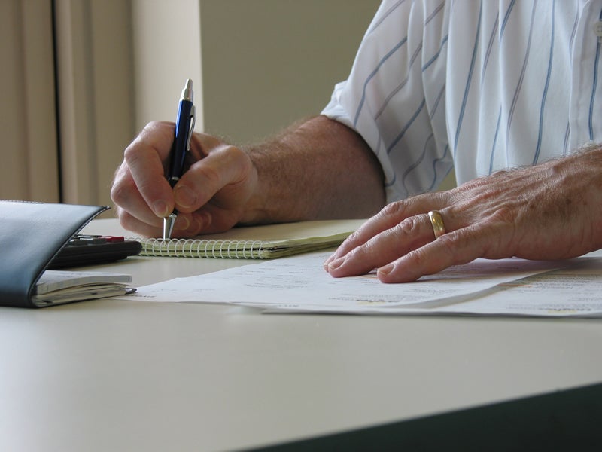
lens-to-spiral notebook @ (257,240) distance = 0.849 m.
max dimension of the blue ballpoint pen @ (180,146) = 0.141 m.
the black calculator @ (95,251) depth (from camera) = 0.807 m.
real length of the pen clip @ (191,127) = 0.040 m.
